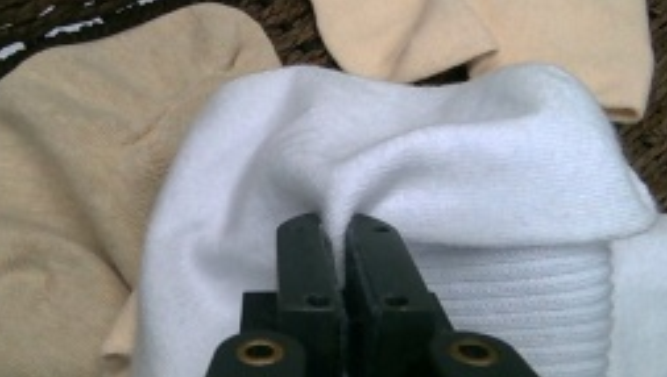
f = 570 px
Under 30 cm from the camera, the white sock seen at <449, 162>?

yes

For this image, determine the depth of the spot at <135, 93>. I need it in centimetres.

16.5

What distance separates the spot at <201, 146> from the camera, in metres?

0.127

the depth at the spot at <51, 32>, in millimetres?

176

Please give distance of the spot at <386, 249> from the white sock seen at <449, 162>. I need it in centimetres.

2.4

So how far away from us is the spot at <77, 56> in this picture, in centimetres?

16.7

